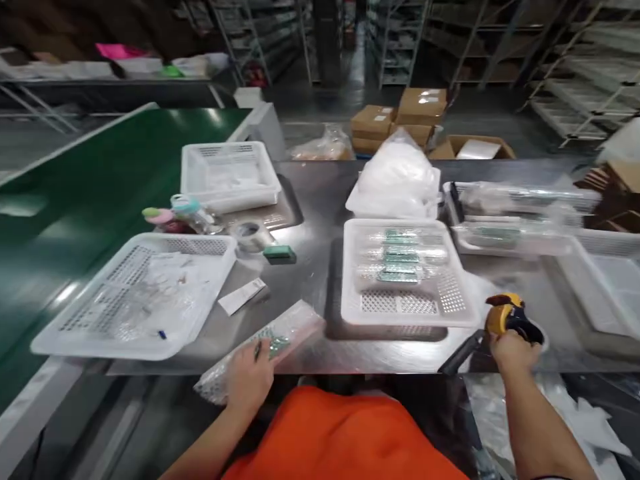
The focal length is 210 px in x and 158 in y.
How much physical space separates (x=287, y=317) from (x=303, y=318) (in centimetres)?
3.7

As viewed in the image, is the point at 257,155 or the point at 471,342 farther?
the point at 257,155

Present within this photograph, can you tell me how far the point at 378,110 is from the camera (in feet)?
6.29

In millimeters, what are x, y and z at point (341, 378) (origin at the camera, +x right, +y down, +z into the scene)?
(120, 972, 1099)

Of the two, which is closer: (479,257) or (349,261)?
(349,261)

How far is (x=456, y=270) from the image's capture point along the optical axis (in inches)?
20.50

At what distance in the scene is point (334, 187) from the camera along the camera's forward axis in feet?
3.63

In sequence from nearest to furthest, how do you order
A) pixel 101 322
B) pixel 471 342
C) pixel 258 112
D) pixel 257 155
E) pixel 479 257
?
pixel 471 342
pixel 101 322
pixel 479 257
pixel 257 155
pixel 258 112

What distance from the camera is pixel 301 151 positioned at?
168.3 cm

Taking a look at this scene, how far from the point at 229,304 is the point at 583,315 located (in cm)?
102.5

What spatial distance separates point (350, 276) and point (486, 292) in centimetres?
43.2

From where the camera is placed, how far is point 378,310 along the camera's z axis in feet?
1.85

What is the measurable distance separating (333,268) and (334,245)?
0.11 meters

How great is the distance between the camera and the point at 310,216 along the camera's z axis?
87.6 centimetres

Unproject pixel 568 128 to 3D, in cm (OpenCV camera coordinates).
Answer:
(267.8, -159.3, 195.1)

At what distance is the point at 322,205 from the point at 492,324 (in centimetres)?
79.4

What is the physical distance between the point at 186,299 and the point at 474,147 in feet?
6.99

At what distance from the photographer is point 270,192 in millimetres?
858

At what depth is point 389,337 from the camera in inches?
20.63

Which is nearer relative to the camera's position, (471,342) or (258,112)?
(471,342)

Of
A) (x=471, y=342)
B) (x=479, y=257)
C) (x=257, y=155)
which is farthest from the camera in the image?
(x=257, y=155)

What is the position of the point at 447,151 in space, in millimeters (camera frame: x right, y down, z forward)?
(1041, -952, 1609)

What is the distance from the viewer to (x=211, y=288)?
24.56 inches
